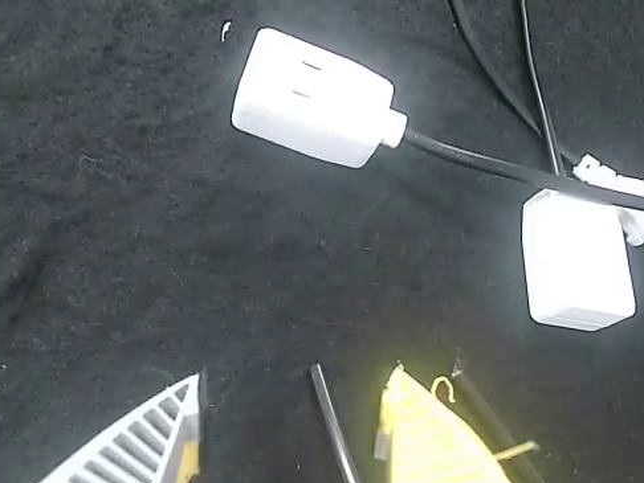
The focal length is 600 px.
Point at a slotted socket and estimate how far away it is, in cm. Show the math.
Location: (310, 101)
Edge pixels: (242, 74), (403, 134)
Size in the image = sqrt((403 - 242)^2 + (134 - 74)^2) = 172 px
Physical size ≈ 5.7 cm
Depth = focal length * physical size / size in the image = 600 * 5.7 / 172 = 19.9 cm
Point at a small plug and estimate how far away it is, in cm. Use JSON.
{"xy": [636, 217], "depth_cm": 22.7}
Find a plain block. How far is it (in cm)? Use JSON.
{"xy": [575, 258], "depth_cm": 20.3}
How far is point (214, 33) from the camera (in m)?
0.220
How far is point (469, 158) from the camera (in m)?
0.218
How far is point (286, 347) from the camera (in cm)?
19.1
